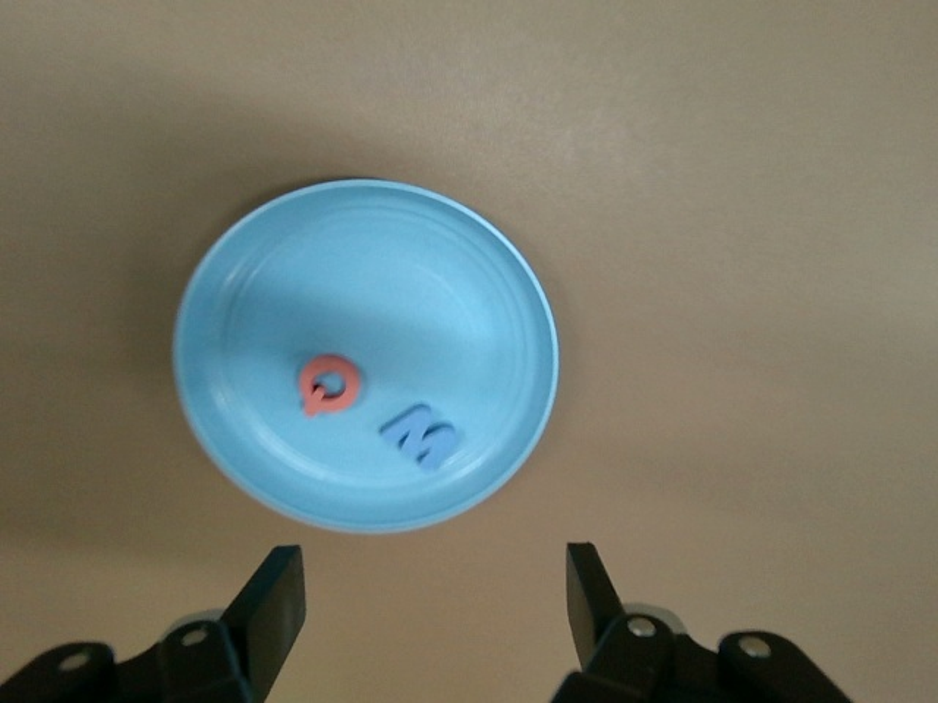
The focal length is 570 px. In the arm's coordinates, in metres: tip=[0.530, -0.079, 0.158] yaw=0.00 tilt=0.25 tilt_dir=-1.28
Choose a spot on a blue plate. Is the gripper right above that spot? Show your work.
Blue plate: at (383, 277)
Going straight down, the gripper lands at: (427, 358)
Offset right in the image ≈ -0.022 m
Offset up in the image ≈ 0.047 m
Image right, in the arm's axes = (cos(yaw), sin(yaw)) = (cos(0.00), sin(0.00)) = (1.000, 0.000)
Image up, in the arm's axes = (-sin(yaw), cos(yaw)) = (0.000, 1.000)
Move = offset right · image right + offset up · image up = -0.022 · (1.000, 0.000) + 0.047 · (0.000, 1.000) = (-0.022, 0.047) m
New position = tip + move = (0.530, -0.079) + (-0.022, 0.047) = (0.508, -0.032) m
Distance to move = √((-0.022)² + 0.047²) = 0.052 m
Lined up (within 0.02 m)? 0.052 ≥ 0.02, so no
